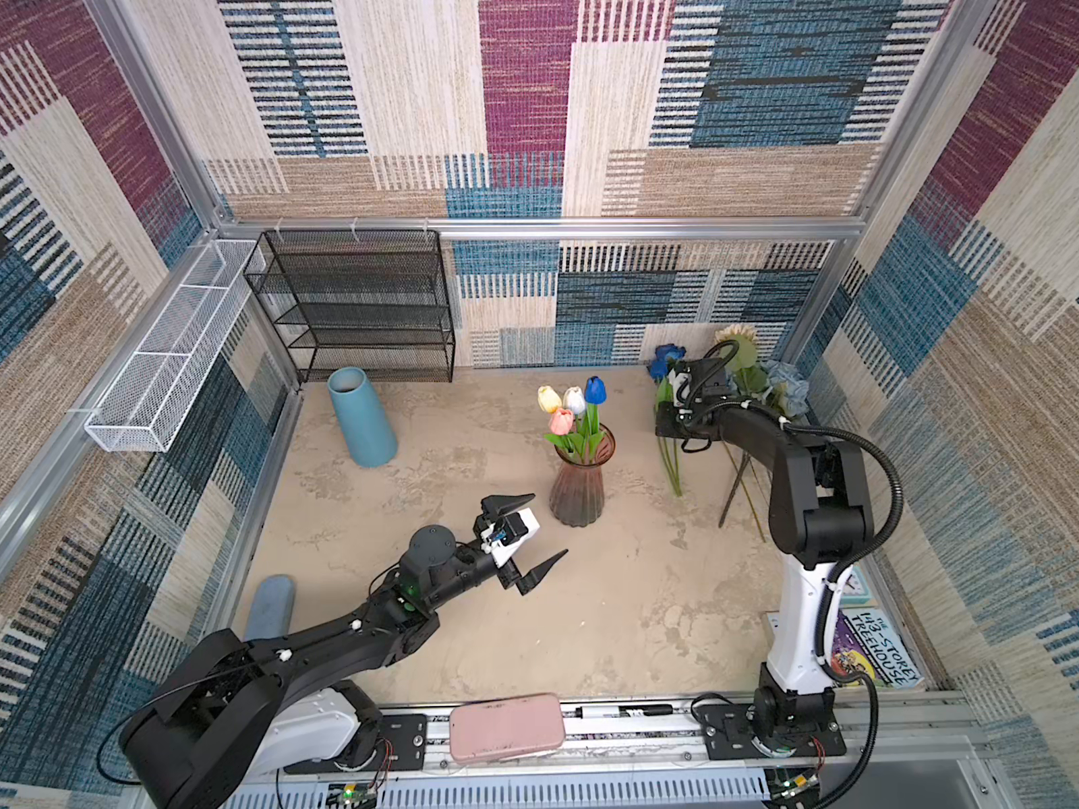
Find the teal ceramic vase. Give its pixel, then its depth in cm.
(371, 441), 100.6 cm
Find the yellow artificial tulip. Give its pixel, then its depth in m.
(545, 396), 0.769 m
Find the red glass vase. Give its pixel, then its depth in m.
(576, 495), 1.020 m
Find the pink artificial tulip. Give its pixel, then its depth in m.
(562, 421), 0.742 m
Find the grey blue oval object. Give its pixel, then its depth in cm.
(271, 611), 83.8 cm
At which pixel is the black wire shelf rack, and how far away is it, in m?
(375, 303), 1.130 m
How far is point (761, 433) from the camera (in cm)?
68.5
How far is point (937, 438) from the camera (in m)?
0.827
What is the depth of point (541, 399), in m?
0.772
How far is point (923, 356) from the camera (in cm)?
85.0
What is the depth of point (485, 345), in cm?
122.5
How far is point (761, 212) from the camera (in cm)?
98.8
